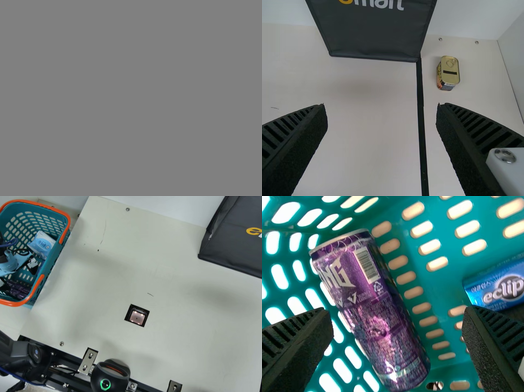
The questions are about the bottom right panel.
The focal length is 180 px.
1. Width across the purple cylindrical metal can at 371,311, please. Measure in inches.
around 2.0 inches
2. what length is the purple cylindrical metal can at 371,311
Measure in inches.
around 5.8 inches
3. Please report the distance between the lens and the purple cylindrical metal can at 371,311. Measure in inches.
around 5.8 inches
